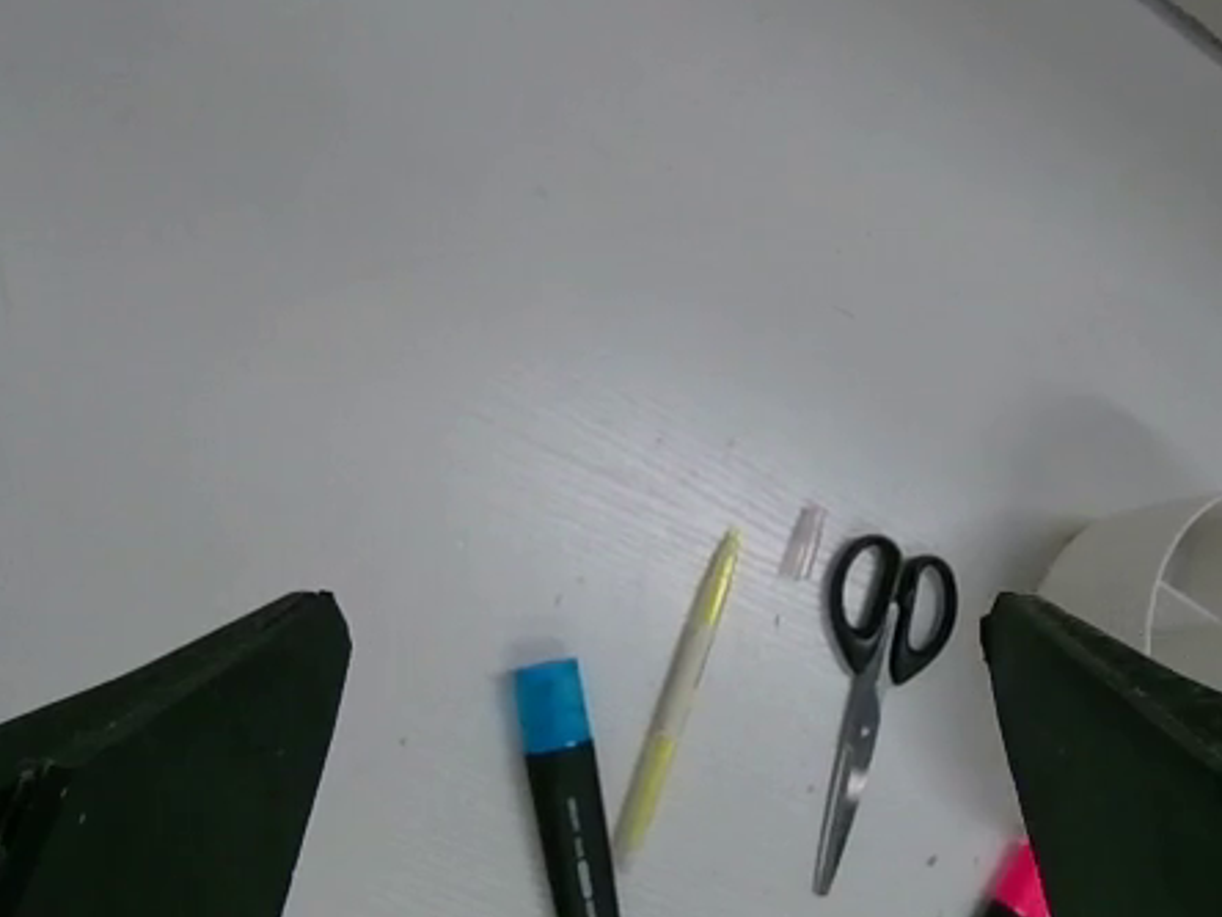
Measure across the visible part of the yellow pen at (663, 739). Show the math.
Real size ≈ 14.2 cm
Edges: (622, 862), (733, 531)
Apparent size = √((733 − 622)² + (862 − 531)²) = 349 px
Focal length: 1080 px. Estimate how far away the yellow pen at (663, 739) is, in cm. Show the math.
Depth = focal length × real size ÷ apparent size = 1080 × 14.2 ÷ 349 = 43.9 cm
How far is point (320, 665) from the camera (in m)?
0.14
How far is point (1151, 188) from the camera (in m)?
0.59
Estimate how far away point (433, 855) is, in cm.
40.0
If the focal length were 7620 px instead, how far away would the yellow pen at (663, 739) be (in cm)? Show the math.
Depth = focal length × real size ÷ apparent size = 7620 × 14.2 ÷ 349 = 310.0 cm
